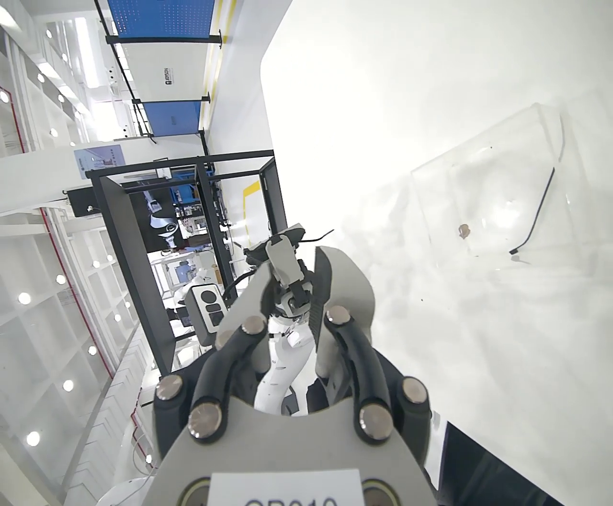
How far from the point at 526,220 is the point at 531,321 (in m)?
0.08

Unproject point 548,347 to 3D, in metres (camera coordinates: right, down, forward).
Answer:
(0.197, 0.074, 0.168)

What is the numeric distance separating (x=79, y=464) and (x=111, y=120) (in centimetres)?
559.8

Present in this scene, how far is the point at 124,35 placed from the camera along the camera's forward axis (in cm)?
181.6

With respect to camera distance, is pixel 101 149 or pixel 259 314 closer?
pixel 259 314

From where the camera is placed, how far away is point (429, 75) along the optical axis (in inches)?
7.72

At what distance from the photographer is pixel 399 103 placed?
0.23 metres

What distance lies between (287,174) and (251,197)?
91.04 inches

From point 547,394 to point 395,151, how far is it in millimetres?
264

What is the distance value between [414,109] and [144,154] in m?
4.23

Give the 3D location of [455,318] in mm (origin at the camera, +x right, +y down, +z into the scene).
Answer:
(164, 70, 242)

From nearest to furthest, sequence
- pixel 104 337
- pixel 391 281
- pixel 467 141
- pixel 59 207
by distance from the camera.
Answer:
pixel 467 141 → pixel 391 281 → pixel 59 207 → pixel 104 337

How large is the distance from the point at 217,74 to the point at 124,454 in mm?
5902

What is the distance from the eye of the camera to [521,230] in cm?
16.8

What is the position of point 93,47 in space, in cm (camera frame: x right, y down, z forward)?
(-347.4, -346.7, 334.3)

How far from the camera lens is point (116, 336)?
4526 mm

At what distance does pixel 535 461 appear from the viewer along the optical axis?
0.19m

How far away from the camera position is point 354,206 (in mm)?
347

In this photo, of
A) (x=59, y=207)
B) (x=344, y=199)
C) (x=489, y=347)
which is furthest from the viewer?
(x=59, y=207)

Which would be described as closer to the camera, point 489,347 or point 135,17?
point 489,347

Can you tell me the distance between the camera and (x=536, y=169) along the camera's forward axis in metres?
0.15

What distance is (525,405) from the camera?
0.19m

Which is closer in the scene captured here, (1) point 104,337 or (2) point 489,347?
(2) point 489,347
